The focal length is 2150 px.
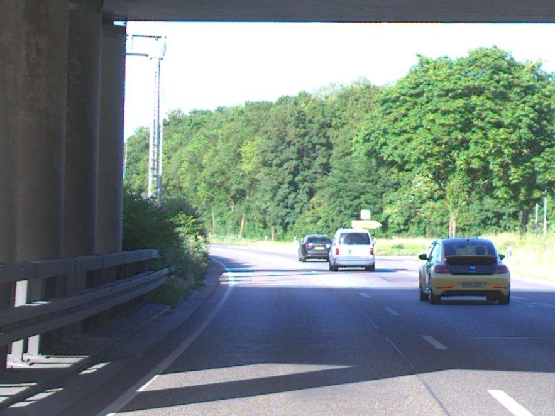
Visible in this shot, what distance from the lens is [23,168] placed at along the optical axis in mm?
25481

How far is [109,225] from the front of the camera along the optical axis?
118ft

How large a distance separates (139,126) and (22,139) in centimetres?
1590

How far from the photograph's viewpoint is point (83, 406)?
777 inches

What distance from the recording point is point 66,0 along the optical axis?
30693 mm

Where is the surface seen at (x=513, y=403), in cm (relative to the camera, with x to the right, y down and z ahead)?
(221, 182, 2011)

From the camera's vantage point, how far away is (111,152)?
3607 cm

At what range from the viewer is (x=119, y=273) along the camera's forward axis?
33.6 m

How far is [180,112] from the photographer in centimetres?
7390

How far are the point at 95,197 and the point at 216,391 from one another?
14.5 metres

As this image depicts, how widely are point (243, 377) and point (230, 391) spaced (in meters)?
2.23

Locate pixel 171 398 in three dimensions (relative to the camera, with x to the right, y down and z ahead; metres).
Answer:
(-1.02, 1.81, 20.71)

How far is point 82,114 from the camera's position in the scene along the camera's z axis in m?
31.0

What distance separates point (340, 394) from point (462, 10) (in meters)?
16.5

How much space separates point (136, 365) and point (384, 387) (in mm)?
5397

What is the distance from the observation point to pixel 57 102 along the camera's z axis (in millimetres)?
30663

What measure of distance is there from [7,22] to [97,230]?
1082cm

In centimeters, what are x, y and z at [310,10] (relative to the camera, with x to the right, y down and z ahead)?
(58, -348, 3839)
